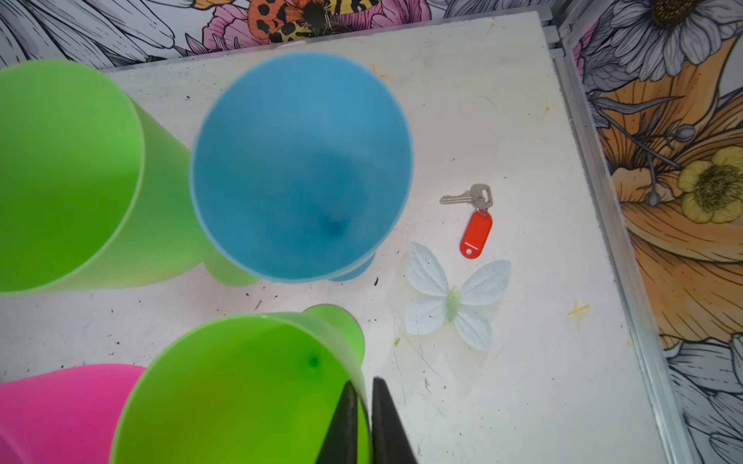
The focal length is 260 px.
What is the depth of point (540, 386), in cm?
24.4
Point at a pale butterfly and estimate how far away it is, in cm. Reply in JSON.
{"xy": [447, 303], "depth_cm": 25.2}
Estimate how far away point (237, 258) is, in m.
0.095
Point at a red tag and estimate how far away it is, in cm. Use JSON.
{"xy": [481, 223], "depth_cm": 26.2}
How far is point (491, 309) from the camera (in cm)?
25.2
